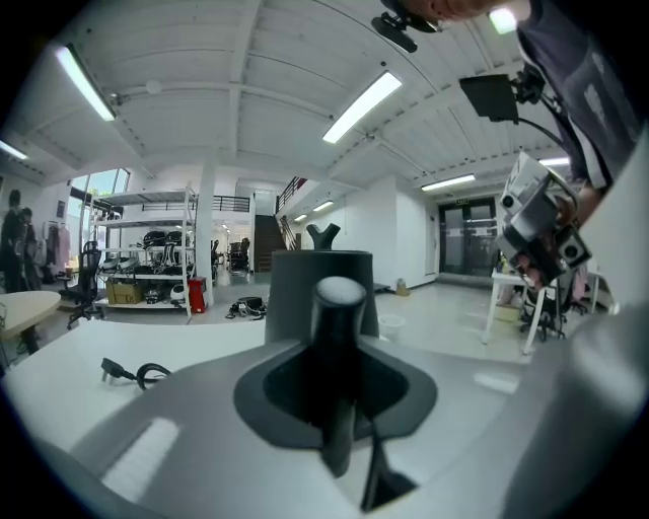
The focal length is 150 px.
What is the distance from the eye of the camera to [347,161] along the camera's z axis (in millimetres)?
2588

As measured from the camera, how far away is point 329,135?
161.6 cm

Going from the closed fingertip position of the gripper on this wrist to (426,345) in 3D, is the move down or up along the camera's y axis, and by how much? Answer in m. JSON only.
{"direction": "down", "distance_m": 0.922}

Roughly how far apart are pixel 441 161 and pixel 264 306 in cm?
428.9

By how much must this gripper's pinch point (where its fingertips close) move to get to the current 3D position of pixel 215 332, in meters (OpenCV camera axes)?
(-0.278, 0.120, 0.185)

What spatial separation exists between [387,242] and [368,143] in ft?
6.955

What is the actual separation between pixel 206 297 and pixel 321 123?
325.7 centimetres

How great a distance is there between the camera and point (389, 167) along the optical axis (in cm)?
292.9

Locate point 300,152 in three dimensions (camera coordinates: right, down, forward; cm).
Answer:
(-54.5, -205.6, 254.2)

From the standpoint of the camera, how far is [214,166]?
2.102 meters

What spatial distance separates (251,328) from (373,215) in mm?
3861

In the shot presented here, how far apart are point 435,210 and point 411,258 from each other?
84.58 inches

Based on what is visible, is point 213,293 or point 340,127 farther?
point 213,293

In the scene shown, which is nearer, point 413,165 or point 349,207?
point 413,165

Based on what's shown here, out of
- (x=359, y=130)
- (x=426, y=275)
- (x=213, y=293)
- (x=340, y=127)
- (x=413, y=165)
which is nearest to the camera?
(x=340, y=127)

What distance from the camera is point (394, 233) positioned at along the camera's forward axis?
3.237 metres

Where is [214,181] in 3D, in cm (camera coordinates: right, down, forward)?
(-201.5, -138.0, 215.0)

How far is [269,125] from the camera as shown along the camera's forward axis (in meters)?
1.773

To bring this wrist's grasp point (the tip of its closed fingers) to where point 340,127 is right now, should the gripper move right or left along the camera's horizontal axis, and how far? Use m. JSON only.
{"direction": "right", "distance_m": 0.120}

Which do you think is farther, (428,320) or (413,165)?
(413,165)

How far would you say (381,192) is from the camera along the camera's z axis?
3.448m

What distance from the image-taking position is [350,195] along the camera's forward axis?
14.442ft

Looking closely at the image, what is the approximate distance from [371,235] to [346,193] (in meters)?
1.709

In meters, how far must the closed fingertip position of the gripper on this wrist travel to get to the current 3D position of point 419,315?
2.659

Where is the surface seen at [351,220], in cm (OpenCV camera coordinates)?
(65.3, -118.3, 442.9)

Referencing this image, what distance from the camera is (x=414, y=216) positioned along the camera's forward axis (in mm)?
3496

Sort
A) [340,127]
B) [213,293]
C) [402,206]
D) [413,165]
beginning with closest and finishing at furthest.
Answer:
[340,127]
[213,293]
[413,165]
[402,206]
